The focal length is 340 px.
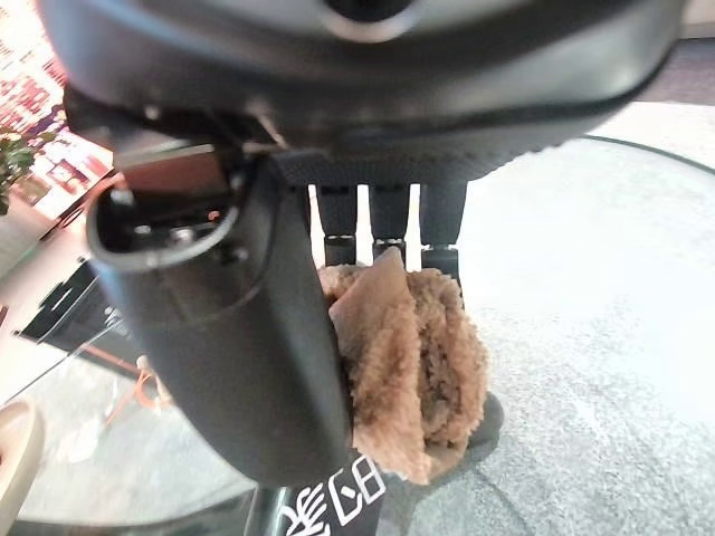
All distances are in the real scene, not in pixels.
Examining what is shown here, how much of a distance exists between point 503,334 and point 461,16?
56.6 centimetres

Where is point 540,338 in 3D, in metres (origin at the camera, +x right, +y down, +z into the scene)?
(0.279, 0.091, 0.514)

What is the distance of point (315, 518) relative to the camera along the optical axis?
162 mm

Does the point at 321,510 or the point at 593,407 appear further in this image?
the point at 593,407

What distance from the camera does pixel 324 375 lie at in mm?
79

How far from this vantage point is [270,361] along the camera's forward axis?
66 millimetres

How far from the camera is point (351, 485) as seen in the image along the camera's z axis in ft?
0.55

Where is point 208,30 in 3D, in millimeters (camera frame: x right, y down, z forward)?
(-19, -31, 43)

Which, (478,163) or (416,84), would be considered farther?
(478,163)

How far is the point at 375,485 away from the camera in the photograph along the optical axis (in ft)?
0.54

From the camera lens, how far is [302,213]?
7.3 centimetres

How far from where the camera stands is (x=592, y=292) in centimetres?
51.2

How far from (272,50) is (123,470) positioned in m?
0.32

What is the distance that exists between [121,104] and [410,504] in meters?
0.54

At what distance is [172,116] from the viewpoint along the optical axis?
5.1cm

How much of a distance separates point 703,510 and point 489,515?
0.702 ft

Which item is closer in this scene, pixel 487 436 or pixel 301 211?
pixel 301 211
